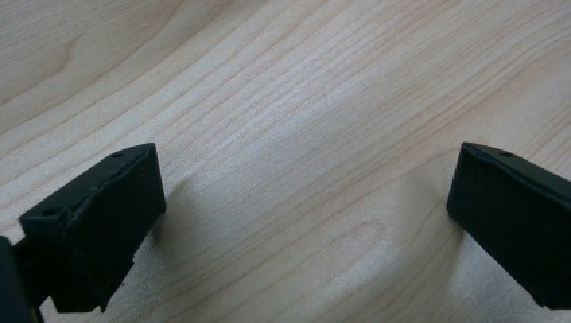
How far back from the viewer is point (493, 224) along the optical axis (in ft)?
0.236

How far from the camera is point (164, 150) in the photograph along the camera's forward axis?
104 millimetres

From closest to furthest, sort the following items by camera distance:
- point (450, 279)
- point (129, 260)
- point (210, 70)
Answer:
1. point (129, 260)
2. point (450, 279)
3. point (210, 70)

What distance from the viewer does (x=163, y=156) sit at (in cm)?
10.3

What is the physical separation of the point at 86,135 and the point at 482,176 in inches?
5.01

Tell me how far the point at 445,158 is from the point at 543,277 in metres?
0.050

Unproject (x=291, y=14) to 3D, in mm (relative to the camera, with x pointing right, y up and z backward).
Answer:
(3, 66, -129)

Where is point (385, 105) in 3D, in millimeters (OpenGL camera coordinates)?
(38, 22, -112)

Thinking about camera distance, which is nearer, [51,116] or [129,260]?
[129,260]

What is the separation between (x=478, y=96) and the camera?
0.114 metres

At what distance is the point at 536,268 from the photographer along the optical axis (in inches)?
2.46

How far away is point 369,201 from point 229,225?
47 mm

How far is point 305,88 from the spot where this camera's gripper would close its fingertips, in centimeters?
3.1

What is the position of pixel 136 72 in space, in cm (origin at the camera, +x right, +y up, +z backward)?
(-6.0, 3.6, -11.6)

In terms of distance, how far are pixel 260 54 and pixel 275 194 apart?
60mm

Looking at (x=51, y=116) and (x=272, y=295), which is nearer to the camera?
(x=272, y=295)

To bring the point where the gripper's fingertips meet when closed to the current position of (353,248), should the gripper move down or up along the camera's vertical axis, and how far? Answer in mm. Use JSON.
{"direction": "down", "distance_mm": 25}

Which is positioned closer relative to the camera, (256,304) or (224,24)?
(256,304)

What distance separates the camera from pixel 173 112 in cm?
11.0

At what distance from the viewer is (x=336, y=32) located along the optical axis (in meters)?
0.126

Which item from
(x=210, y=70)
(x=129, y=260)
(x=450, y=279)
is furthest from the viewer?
(x=210, y=70)

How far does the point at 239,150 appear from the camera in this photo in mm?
104

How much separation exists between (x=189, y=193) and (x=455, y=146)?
0.096m

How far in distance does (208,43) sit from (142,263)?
0.088 metres

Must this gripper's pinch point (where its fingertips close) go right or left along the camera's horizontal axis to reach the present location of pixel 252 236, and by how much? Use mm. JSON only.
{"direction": "left", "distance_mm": 20}

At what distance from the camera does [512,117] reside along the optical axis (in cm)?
11.1

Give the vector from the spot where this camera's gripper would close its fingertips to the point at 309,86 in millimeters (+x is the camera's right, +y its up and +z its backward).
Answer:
(-1, 31, -3)
